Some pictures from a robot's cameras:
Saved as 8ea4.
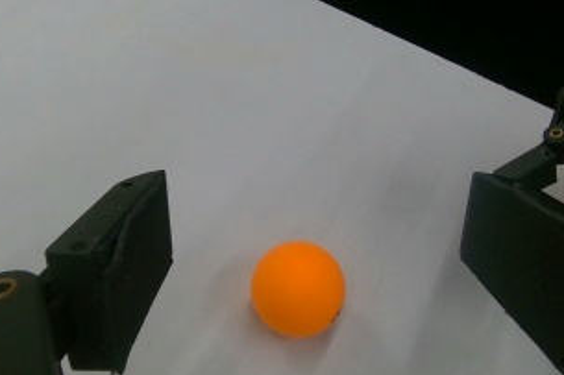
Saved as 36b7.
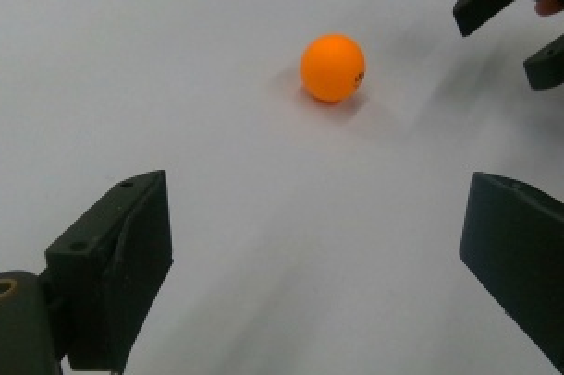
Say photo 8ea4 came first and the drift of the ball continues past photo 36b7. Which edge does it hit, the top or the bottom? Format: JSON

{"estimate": "the top"}

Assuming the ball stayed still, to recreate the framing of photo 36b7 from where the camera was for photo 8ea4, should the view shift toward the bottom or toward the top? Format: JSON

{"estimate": "toward the bottom"}

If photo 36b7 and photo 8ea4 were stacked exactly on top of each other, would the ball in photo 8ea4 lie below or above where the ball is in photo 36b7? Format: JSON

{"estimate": "below"}

